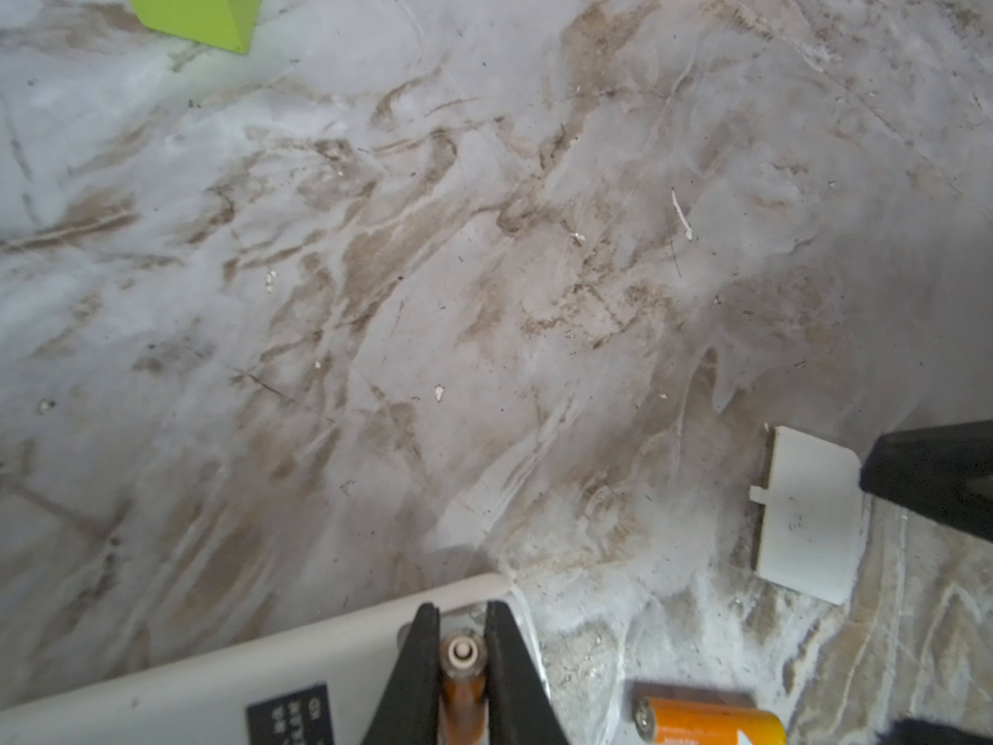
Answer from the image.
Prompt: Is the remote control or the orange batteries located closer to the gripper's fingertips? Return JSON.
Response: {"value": "orange batteries"}

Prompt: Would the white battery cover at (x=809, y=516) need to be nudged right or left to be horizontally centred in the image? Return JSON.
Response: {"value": "left"}

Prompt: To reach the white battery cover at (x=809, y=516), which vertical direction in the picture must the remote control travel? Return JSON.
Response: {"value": "up"}

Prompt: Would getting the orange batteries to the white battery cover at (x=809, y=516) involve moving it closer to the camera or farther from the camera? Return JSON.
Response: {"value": "farther"}

